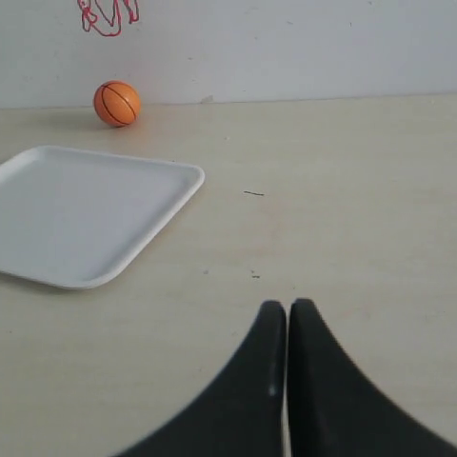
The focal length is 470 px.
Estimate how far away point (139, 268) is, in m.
0.407
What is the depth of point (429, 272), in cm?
36.9
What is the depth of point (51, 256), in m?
0.431
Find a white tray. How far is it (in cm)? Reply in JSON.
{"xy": [72, 213], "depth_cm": 48.7}
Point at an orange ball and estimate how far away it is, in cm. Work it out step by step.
Position in the image: (116, 102)
Opposite edges: (117, 81), (117, 127)
Span in pixels = 127 - 81 = 46 px
Physical span ≈ 6.0 cm
Distance from the camera = focal length × physical span / span in pixels = 470 × 6.0 / 46 = 61.3 cm
